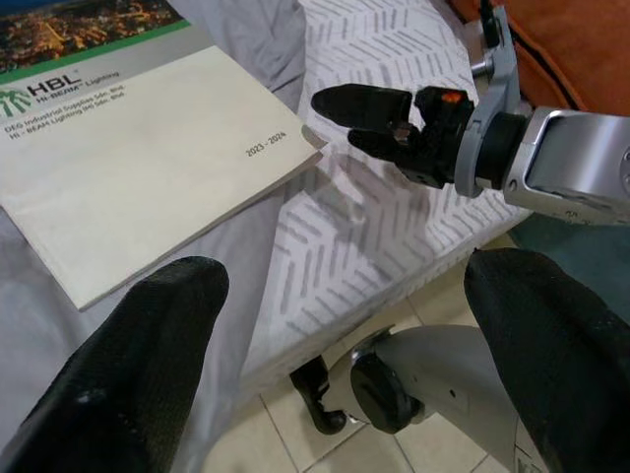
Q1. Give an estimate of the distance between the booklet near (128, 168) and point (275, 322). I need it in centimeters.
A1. Approx. 15.0 cm.

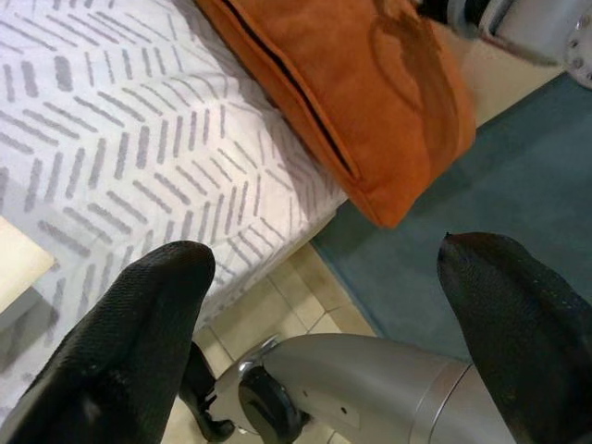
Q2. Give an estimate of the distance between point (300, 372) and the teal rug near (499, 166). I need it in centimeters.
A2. Approx. 44.9 cm.

